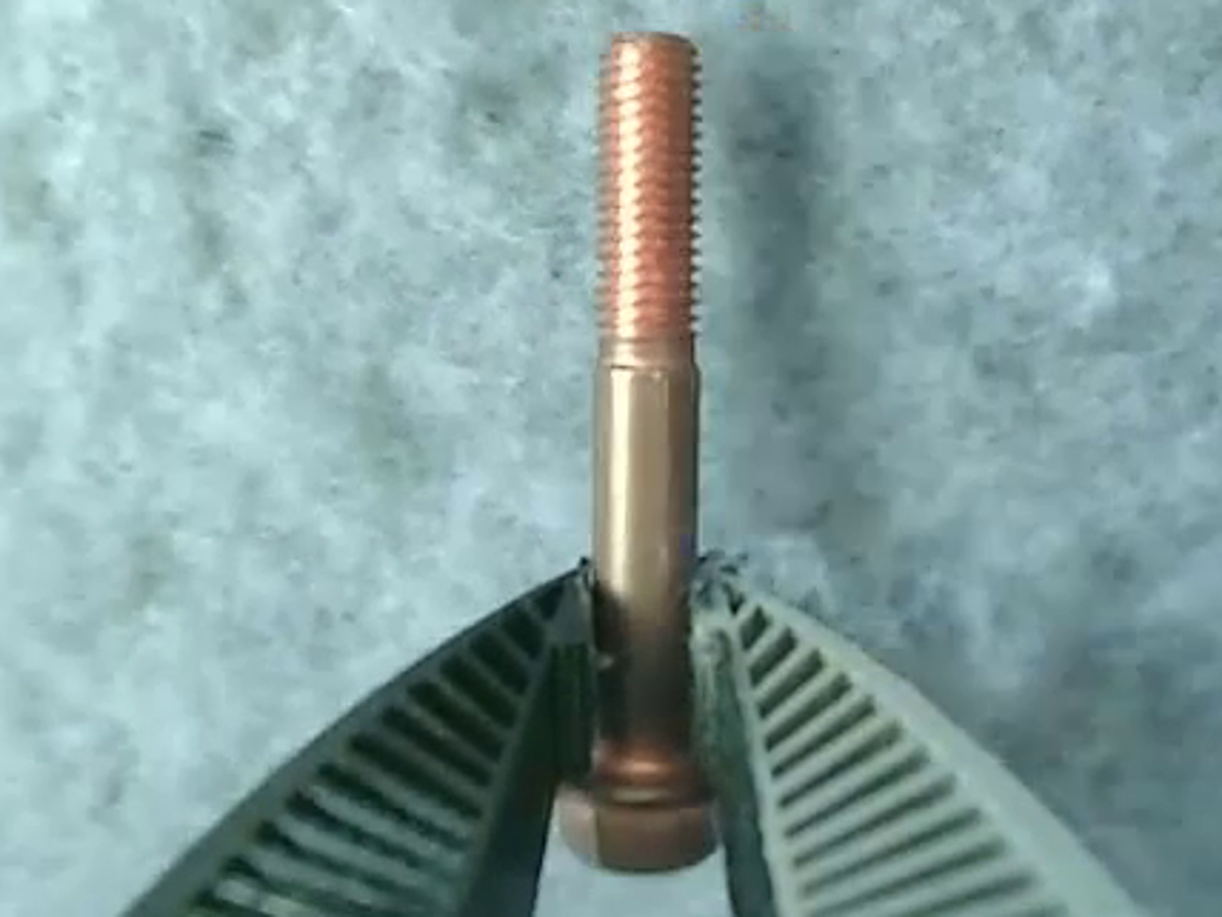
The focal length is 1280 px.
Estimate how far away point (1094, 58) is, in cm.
11.8
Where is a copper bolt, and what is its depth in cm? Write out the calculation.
Position in the image: (643, 429)
Edge pixels: (638, 35), (638, 869)
Span in the image = 869 - 35 = 834 px
Physical span: about 7.6 cm
Depth = focal length * physical span / span in the image = 1280 * 7.6 / 834 = 11.7 cm
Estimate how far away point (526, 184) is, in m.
0.134
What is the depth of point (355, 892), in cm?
8.1
